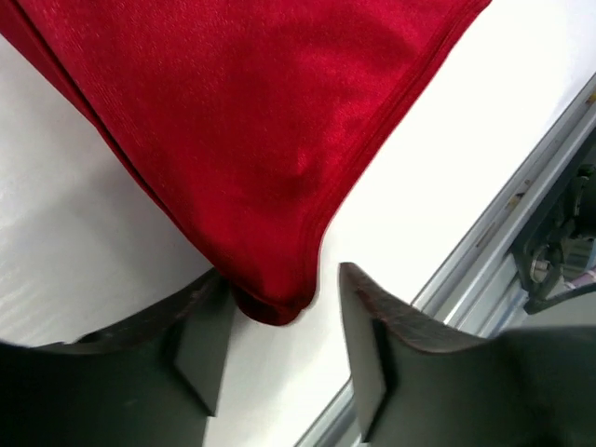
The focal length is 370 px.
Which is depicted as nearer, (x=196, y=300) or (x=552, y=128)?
(x=196, y=300)

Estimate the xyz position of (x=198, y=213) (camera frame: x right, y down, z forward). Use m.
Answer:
(-0.037, -0.006, 0.134)

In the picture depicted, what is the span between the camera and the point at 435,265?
0.24 meters

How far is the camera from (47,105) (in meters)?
0.11

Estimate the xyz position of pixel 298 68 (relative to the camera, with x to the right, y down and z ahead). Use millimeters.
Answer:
(-1, -67, 152)

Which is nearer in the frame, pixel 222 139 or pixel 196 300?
pixel 196 300

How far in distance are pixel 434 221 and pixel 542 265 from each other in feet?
0.50

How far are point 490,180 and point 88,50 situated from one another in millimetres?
250

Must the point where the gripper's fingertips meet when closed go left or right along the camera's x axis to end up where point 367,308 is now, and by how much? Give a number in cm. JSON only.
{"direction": "right", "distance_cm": 2.3}

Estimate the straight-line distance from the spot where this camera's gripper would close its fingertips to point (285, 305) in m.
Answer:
0.02

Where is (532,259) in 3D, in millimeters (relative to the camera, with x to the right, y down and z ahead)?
(193, 26, 301)

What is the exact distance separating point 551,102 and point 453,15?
0.15 meters

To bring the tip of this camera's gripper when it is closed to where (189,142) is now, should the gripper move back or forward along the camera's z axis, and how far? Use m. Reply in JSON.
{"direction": "back", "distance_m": 0.020}

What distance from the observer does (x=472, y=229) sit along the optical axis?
258 millimetres

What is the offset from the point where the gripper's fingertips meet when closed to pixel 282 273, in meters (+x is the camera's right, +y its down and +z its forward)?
(-0.002, 0.003, 0.007)

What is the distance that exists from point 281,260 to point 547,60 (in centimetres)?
27.2

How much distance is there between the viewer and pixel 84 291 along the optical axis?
4.82 inches

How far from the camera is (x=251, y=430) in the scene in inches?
6.76

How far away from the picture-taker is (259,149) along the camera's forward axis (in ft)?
0.48

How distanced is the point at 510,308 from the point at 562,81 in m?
0.19

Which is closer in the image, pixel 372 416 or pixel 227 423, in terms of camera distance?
pixel 372 416

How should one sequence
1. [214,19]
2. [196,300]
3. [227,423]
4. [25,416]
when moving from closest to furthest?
[25,416], [196,300], [214,19], [227,423]

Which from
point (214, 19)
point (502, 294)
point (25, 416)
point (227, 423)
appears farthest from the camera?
point (502, 294)

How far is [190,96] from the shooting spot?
13.0 centimetres

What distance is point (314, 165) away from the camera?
160 millimetres

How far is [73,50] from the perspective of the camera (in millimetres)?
108

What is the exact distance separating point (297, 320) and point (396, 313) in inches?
3.73
